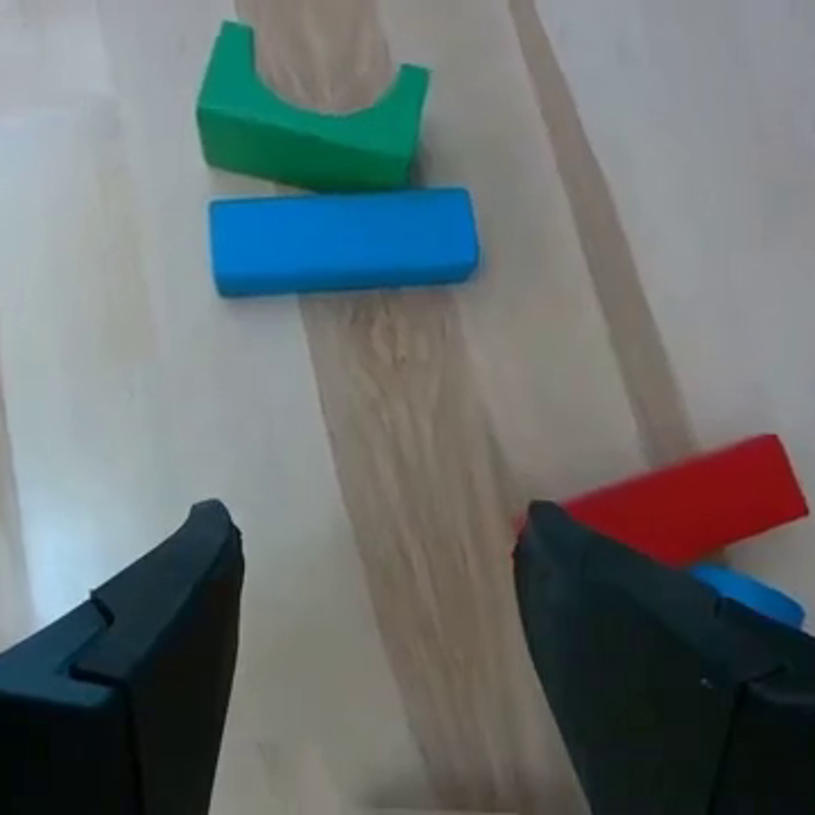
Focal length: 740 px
To approach the blue bar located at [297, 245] from the side facing the red block located at [716, 499], do I come in from the right or left, in the camera view?
(A) left
(B) right
(B) right
If a spotlight crossed the photo starting at the left edge, would it light the red block located at [716, 499] after or before lighting the centre?
(A) before
(B) after
(B) after
